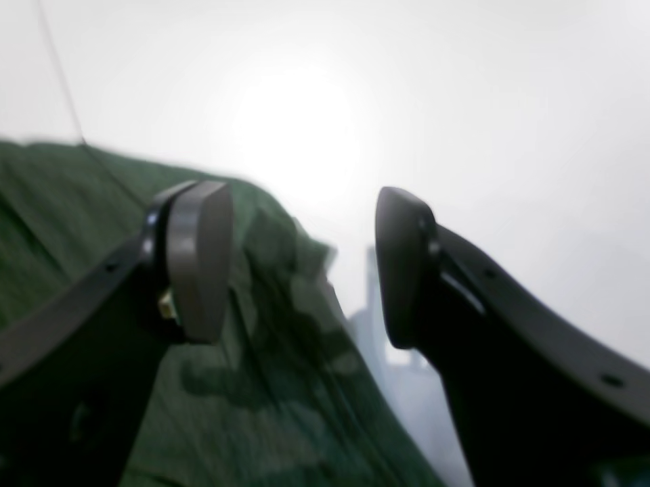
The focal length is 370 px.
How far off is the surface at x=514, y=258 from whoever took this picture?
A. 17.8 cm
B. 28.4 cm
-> A.
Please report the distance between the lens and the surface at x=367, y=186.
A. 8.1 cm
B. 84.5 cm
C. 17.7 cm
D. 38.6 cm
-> C.
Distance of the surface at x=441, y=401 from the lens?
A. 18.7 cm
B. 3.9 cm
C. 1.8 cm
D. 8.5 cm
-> A.
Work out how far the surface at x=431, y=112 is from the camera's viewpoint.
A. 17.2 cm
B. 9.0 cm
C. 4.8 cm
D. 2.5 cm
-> A.
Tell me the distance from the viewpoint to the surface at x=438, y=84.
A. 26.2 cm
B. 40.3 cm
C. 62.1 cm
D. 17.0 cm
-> D.
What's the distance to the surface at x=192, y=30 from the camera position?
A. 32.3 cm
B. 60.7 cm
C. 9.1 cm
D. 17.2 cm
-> D.
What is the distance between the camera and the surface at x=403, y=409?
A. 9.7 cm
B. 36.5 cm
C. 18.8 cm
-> C.
